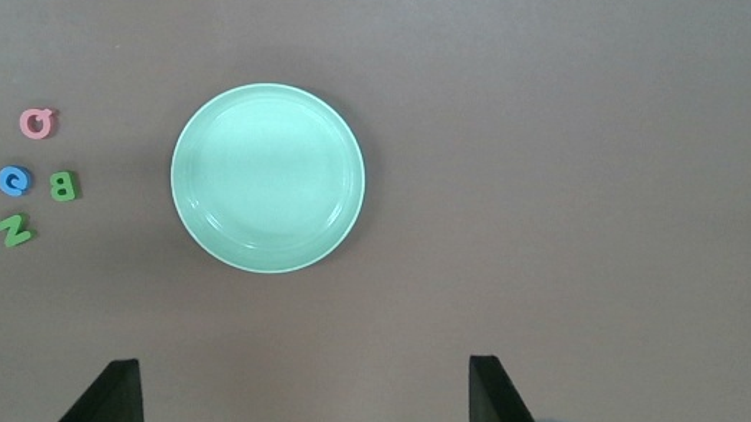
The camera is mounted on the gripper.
Give your best guess for how wide the green plate is. Use millimetres. No need to be exact. Tell me briefly.
Answer: roughly 198 millimeters
For this image, determine the depth of the green plate. Use millimetres. No need to be exact. Tell me briefly.
Answer: Maybe 589 millimeters.
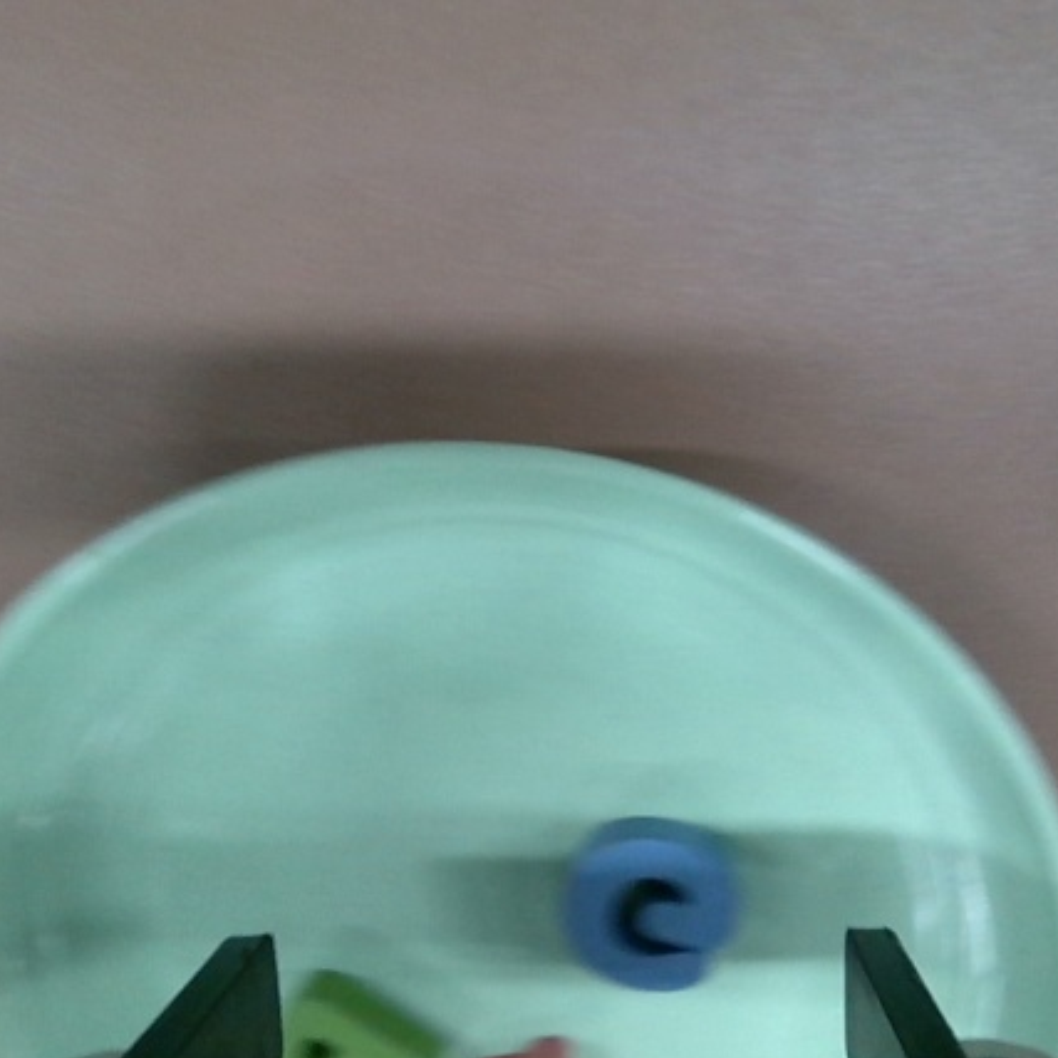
Give your best guess for how wide the blue letter located at (x=650, y=900) is. Use millimetres. No need to be exact. Tell me briefly.
Answer: roughly 30 millimeters
For this image, determine the depth of the blue letter located at (x=650, y=900). Use millimetres. No need to be exact. Tell me briefly.
Answer: Maybe 169 millimeters.
